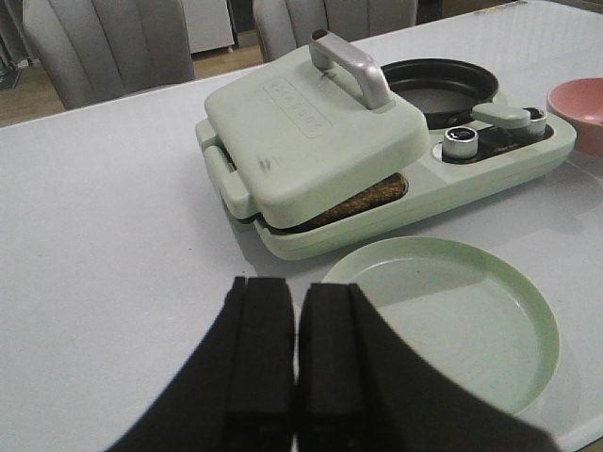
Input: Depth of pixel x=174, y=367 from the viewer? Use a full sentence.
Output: The photo places pixel x=174, y=367 at a depth of 37.2 centimetres.
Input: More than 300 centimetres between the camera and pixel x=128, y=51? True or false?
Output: False.
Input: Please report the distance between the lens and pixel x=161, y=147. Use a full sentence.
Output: Pixel x=161, y=147 has a depth from the camera of 68.0 centimetres.
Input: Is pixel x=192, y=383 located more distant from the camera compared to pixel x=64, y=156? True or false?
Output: False.
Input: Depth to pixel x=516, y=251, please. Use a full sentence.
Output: Relative to the camera, pixel x=516, y=251 sits at a depth of 43.8 centimetres.
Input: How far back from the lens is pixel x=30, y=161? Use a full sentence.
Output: Measured from the camera, pixel x=30, y=161 is 68.8 centimetres away.
